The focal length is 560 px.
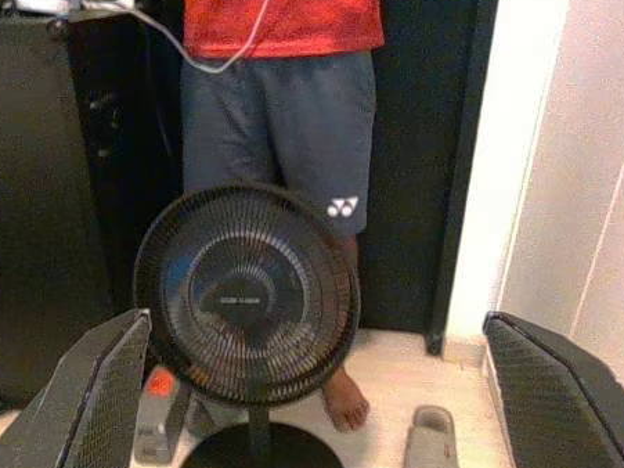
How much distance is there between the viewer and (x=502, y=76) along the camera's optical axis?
1.069m

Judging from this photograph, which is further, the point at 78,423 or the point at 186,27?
the point at 186,27

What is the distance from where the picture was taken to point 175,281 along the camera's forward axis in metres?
0.807

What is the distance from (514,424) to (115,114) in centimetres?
90.4

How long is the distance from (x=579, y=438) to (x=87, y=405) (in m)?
0.070

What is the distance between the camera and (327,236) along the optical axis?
76.0cm

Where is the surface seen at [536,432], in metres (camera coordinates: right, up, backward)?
(0.037, -0.033, -0.096)

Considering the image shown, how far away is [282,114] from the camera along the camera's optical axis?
3.058 feet

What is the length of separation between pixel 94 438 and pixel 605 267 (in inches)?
32.16

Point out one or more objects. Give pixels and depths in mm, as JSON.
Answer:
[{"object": "person", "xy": [276, 61], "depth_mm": 892}]

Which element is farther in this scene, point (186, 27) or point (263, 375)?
point (186, 27)

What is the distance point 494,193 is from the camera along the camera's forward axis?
1158 millimetres

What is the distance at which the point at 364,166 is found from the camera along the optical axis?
38.79 inches

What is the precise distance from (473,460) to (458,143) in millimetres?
609

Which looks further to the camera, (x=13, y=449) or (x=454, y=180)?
(x=454, y=180)

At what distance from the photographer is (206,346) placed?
2.663ft

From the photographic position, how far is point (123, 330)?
9.5cm

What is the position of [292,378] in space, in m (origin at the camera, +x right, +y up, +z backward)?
(-0.028, -0.208, -0.804)
